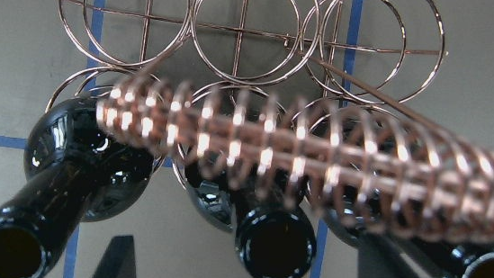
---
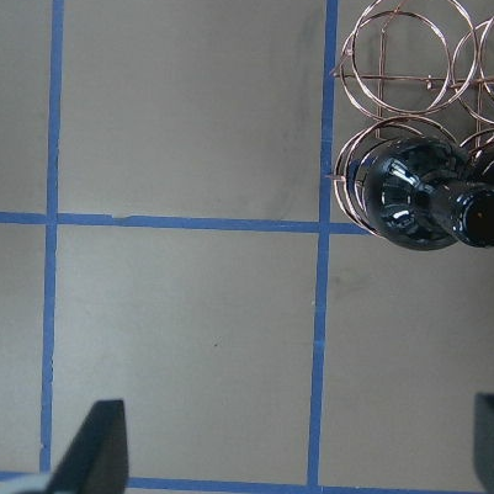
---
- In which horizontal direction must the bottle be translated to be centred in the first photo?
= right
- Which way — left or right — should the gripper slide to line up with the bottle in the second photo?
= right
